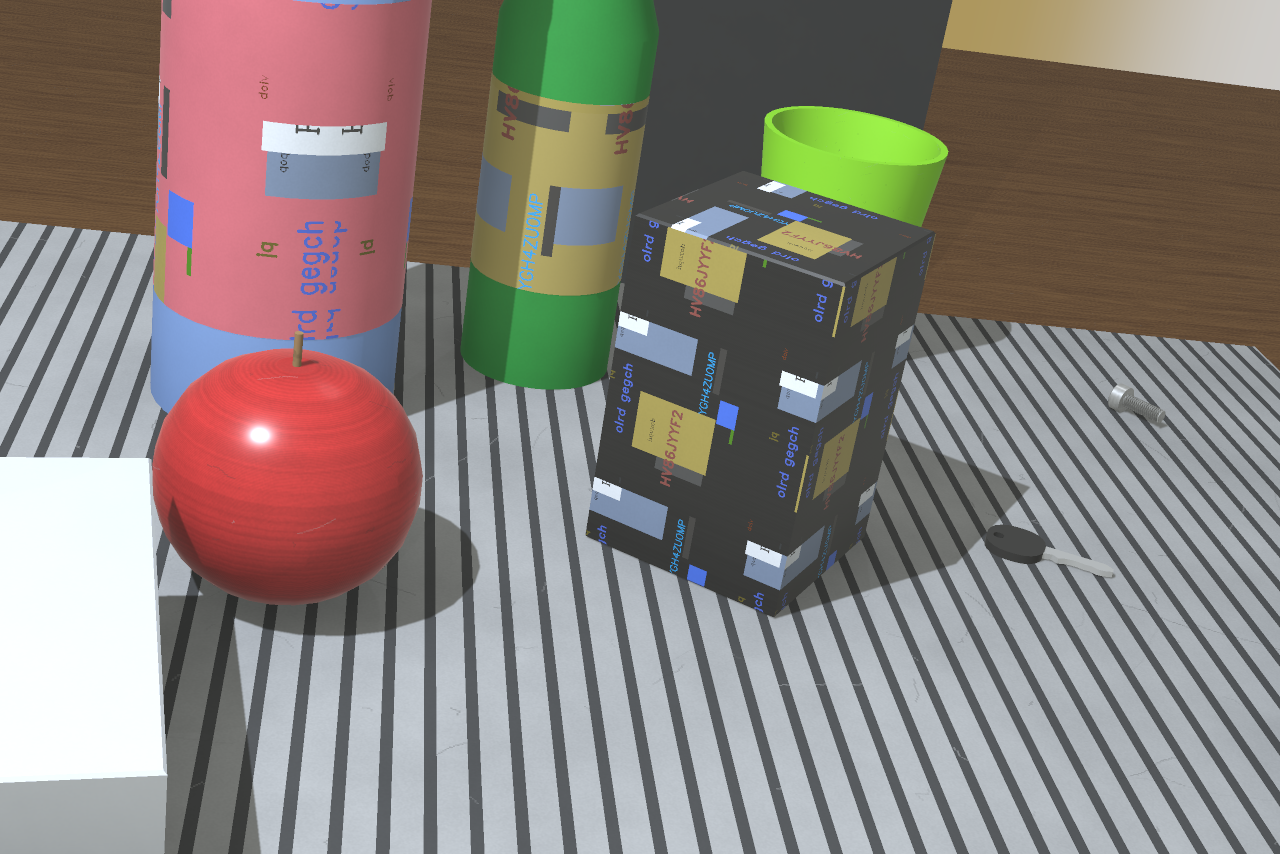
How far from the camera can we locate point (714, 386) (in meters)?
0.54

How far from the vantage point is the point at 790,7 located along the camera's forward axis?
8.609 ft

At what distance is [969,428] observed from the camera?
709 mm

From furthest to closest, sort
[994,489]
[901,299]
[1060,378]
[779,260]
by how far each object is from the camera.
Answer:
[1060,378] → [994,489] → [901,299] → [779,260]

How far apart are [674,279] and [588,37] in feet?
0.43

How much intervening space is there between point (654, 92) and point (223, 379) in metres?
2.23

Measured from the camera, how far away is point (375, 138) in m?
0.57

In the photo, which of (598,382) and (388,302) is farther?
(598,382)

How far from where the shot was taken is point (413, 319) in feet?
2.37

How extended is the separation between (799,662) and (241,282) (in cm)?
22.3

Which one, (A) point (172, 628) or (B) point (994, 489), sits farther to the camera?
(B) point (994, 489)

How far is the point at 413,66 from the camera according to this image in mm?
578

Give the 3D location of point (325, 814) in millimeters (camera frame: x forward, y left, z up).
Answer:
(436, 79, -97)

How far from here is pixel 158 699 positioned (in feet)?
1.25

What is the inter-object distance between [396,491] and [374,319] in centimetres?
12.7

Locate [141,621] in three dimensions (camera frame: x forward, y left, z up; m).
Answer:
(0.405, 0.116, -0.045)

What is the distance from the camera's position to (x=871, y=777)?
1.590 ft
